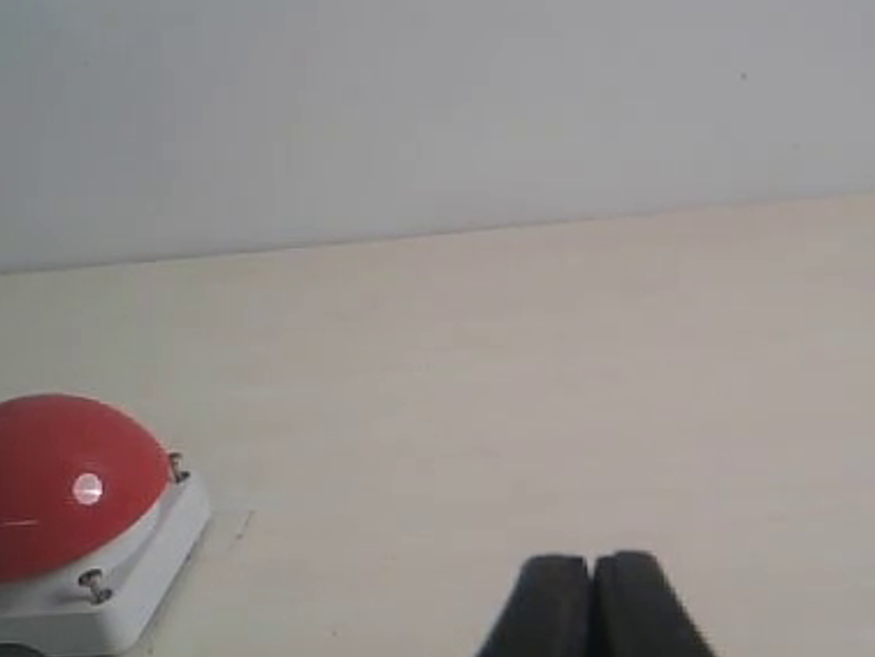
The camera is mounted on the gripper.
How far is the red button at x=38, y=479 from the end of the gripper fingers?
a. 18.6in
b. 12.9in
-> b. 12.9in
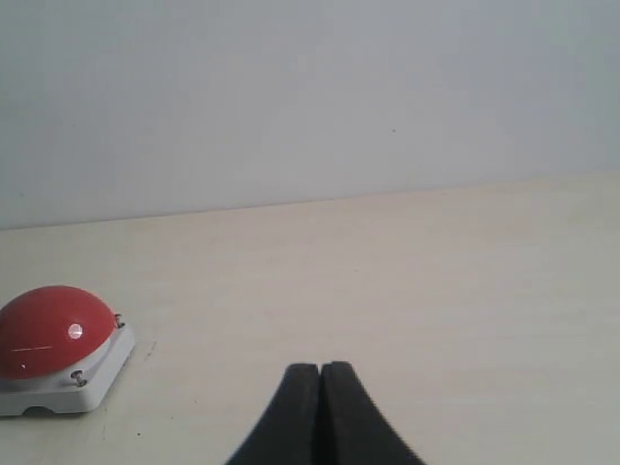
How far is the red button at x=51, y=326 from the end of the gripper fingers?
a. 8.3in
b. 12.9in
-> b. 12.9in
